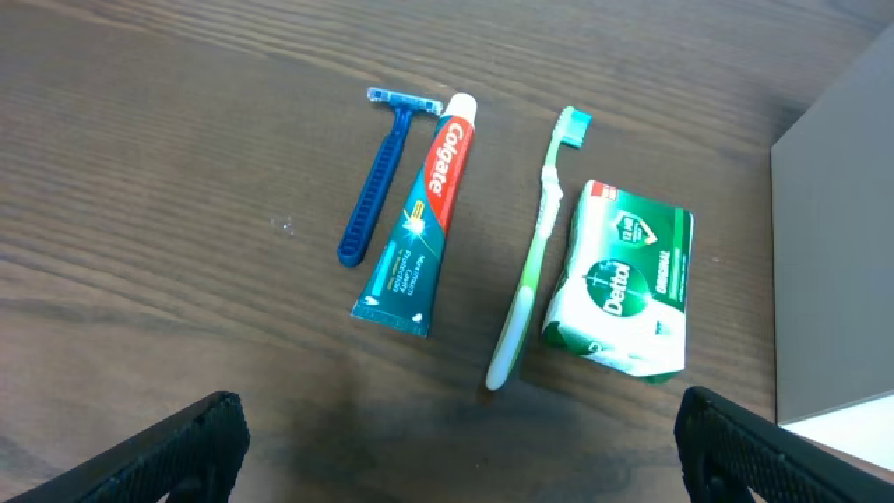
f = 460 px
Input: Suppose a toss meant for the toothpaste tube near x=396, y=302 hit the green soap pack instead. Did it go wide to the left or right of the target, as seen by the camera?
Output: right
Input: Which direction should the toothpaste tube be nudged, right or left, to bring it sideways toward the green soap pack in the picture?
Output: right
